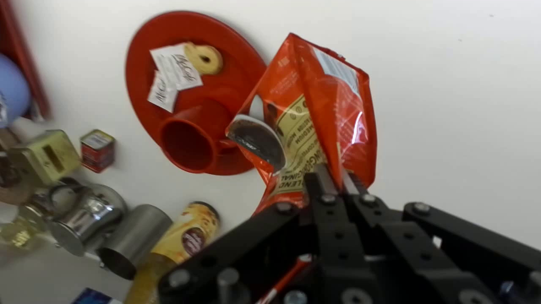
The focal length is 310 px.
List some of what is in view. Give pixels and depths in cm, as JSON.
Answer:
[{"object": "red plate", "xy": [143, 63], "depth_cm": 48.0}, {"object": "packet", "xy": [291, 109], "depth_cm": 16.9}]

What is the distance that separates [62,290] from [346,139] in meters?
0.733

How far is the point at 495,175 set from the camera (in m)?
0.391

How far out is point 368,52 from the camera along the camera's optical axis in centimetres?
36.6

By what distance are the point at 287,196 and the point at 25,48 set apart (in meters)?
0.628

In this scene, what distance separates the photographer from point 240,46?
40.9 centimetres

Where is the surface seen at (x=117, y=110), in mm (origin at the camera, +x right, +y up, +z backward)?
(-279, 77, -564)

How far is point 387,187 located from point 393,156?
2.11 inches

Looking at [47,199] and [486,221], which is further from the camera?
[47,199]

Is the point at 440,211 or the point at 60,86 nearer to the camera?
the point at 440,211

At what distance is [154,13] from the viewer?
0.437 m

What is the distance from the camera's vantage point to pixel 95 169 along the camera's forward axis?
0.615 m

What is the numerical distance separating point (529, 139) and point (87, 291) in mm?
800

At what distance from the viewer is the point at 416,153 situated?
0.411 meters

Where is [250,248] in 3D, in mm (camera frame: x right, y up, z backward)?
(-7, -30, -97)

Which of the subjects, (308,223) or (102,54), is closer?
(308,223)

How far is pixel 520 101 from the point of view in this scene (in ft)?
1.111

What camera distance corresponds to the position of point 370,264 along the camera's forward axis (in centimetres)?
9.4
